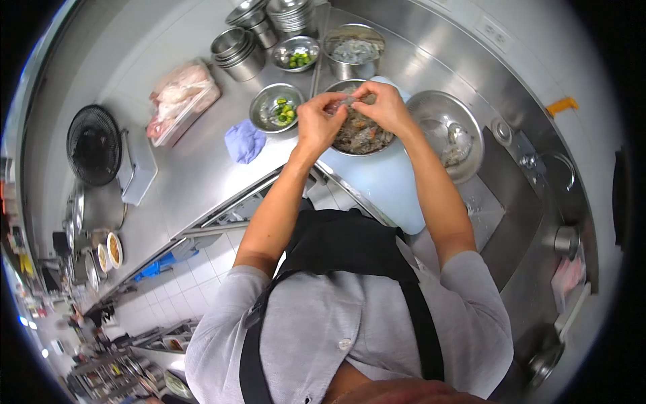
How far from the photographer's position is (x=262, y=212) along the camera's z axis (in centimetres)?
37.7

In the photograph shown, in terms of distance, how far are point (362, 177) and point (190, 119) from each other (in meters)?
0.69

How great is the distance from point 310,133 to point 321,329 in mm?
306

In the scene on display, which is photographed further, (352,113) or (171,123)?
(171,123)

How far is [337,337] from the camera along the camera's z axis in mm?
162

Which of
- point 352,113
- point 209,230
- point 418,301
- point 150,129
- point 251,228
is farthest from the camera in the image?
point 209,230

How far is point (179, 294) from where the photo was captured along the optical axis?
170.5 centimetres

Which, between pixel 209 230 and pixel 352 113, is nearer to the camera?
pixel 352 113

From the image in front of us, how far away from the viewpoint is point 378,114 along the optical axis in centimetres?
34.4

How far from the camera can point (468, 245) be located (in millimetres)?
283

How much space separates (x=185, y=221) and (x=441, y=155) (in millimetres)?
924

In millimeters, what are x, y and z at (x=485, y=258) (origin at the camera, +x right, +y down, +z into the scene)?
(882, 300, 744)

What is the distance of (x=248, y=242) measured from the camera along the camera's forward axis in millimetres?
364

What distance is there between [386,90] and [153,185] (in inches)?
38.19

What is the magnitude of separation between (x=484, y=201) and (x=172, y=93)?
1377 millimetres

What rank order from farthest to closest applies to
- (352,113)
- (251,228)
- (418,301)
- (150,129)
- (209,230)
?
(209,230), (150,129), (352,113), (251,228), (418,301)

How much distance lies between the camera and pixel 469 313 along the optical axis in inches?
6.28

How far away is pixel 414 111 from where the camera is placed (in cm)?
47.2

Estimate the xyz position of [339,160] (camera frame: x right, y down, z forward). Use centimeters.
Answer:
(7.3, -10.7, 56.4)

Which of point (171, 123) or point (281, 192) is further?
point (171, 123)

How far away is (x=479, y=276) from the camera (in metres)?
0.21

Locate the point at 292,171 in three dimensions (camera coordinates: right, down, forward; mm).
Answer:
(-38, -50, 376)

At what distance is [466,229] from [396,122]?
236mm
